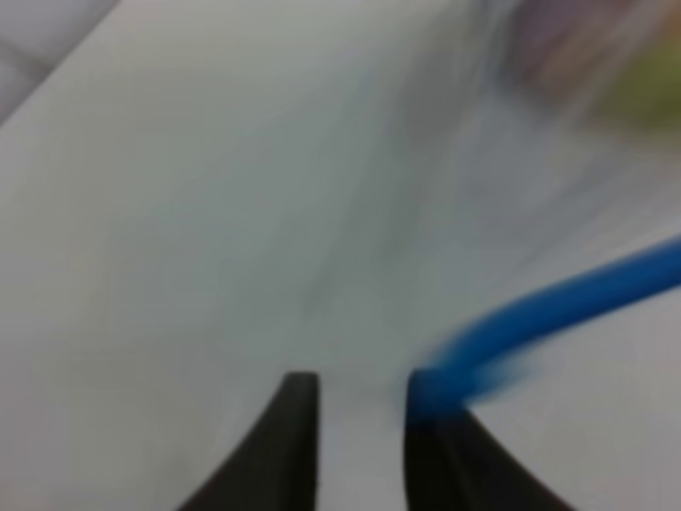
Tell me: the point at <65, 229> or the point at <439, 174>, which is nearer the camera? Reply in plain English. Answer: Going with the point at <439, 174>.
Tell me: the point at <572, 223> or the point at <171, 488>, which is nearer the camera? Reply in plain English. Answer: Going with the point at <572, 223>.
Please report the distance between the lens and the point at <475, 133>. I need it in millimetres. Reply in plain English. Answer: 242mm, roughly.
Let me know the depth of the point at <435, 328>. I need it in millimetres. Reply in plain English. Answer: Roughly 229mm.
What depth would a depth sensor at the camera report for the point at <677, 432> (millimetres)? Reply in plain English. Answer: Around 198mm.
